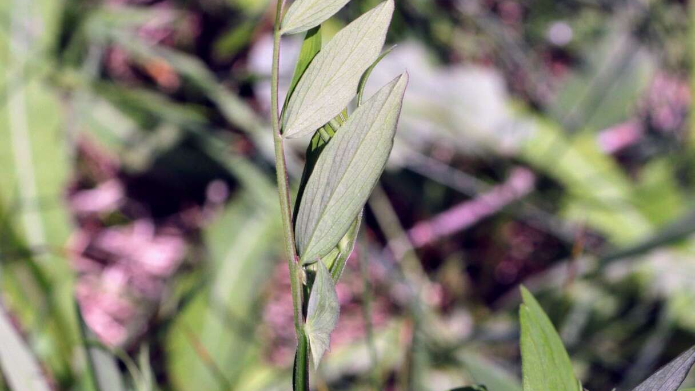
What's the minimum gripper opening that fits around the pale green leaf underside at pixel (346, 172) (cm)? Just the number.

1.2

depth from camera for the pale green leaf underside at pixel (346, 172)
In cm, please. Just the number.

23.5

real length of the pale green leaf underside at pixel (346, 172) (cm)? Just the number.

4.1

